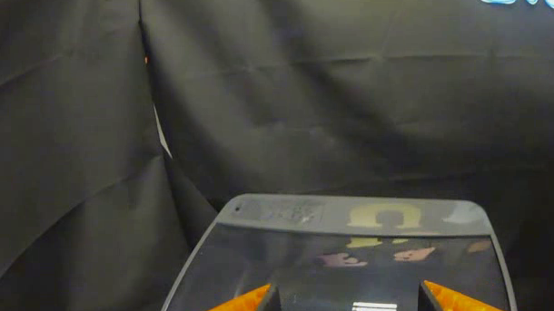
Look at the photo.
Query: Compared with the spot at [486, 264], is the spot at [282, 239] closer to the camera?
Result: no
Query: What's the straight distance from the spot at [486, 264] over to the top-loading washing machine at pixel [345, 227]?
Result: roughly 17.4 cm
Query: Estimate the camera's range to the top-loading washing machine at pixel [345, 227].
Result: roughly 34.5 cm
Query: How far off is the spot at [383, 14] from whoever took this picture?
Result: roughly 62.5 cm
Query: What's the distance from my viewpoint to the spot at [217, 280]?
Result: roughly 32.9 cm
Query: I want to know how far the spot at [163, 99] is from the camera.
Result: roughly 71.9 cm
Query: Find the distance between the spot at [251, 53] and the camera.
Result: roughly 69.5 cm
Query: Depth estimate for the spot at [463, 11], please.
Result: roughly 56.5 cm
